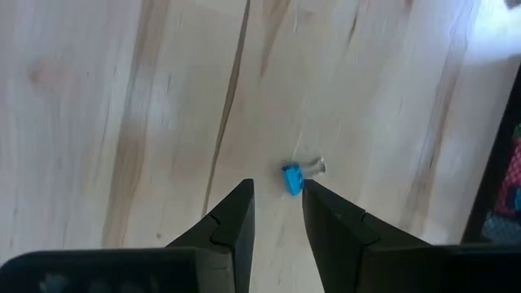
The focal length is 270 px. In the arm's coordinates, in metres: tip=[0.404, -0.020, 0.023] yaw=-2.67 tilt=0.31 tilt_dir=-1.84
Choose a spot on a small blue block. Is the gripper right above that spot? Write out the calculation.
Small blue block: at (294, 178)
Where the gripper would land: (268, 173)
Error right in the picture ~ 0.013 m
Error up in the picture ~ -0.002 m
Picture right, in the arm's axes = (cos(yaw), sin(yaw)) = (cos(-2.67), sin(-2.67)) = (-0.891, -0.454)
Picture up, in the arm's axes = (-sin(yaw), cos(yaw)) = (0.454, -0.891)
Move = error right * picture right + error up * picture up = 0.013 * (-0.891, -0.454) + (-0.002) * (0.454, -0.891) = (-0.012, -0.004) m
Goal = tip + move = (0.404, -0.020) + (-0.012, -0.004) = (0.392, -0.024) m
Length of the move = sqrt((-0.012)**2 + (-0.004)**2) = 0.013 m
Lined up (within 0.02 m)? 0.013 < 0.02, so yes
